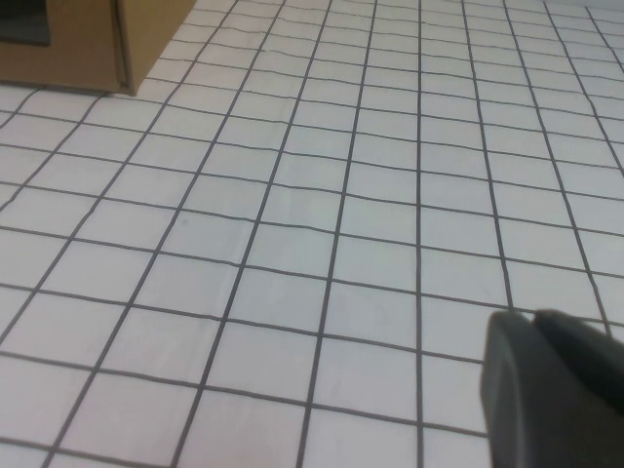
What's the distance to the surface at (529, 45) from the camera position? 57.6 centimetres or so.
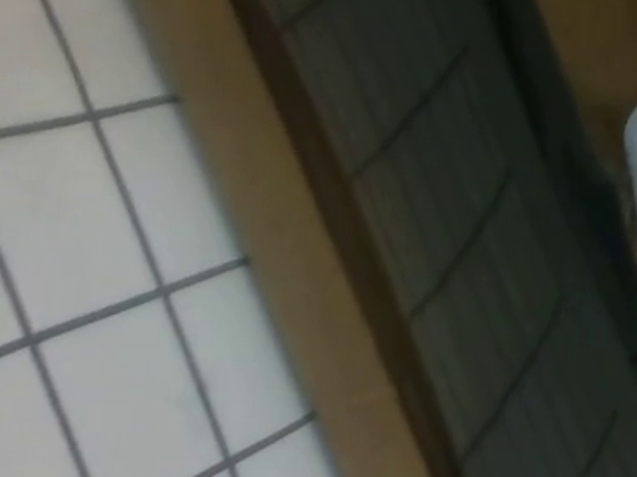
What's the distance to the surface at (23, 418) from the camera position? 25.6 centimetres or so.
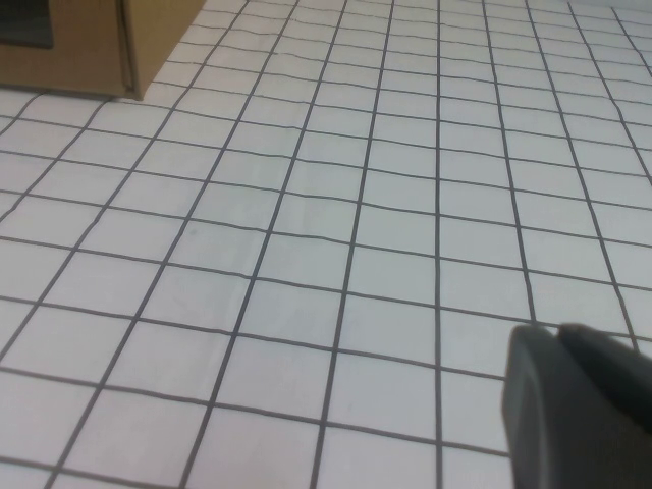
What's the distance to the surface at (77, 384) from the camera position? 26.3 centimetres or so.
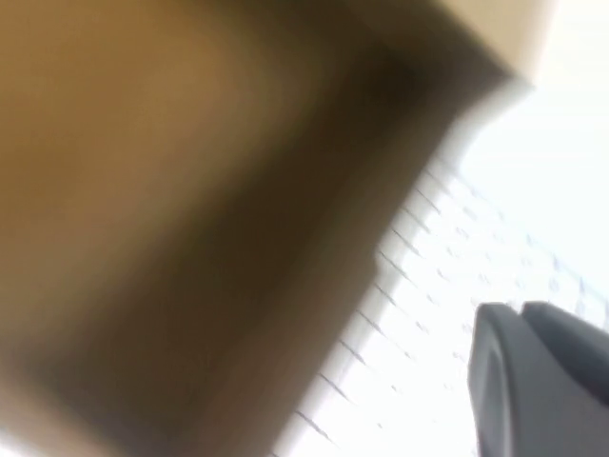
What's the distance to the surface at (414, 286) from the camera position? 58.6 centimetres or so.
